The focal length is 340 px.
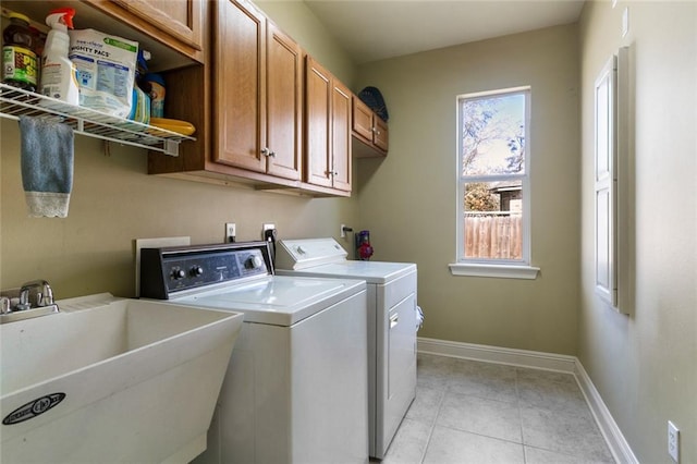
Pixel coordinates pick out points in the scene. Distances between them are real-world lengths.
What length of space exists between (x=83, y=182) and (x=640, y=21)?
2392mm

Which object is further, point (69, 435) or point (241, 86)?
point (241, 86)

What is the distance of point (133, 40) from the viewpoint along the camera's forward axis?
1133mm

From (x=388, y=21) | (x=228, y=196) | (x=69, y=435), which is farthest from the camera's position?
(x=388, y=21)

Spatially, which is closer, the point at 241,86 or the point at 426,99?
the point at 241,86

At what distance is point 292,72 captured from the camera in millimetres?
1807

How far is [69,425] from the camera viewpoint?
2.26 feet

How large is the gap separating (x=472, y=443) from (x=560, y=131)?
2410 mm

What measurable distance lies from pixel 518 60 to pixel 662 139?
1909 mm

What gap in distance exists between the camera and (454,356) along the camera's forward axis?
10.2 ft

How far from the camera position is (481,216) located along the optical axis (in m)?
3.11

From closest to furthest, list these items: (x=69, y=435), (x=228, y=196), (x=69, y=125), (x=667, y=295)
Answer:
(x=69, y=435), (x=69, y=125), (x=667, y=295), (x=228, y=196)

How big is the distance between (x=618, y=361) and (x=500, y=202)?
1564 millimetres

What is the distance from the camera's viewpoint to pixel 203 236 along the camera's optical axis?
1649 mm

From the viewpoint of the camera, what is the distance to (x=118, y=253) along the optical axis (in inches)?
50.7

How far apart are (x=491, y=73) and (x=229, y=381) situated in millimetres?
3099

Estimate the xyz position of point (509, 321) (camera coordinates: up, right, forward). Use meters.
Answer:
(-0.78, 1.39, 2.95)

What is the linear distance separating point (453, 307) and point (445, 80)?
2072 mm

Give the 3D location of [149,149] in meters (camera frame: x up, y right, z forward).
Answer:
(0.32, -0.76, 1.32)

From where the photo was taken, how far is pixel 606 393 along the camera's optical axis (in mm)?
2008

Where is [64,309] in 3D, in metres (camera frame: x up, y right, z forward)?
(-0.24, -0.88, 1.06)

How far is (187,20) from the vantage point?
120 cm

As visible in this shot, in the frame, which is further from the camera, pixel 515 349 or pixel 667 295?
pixel 515 349
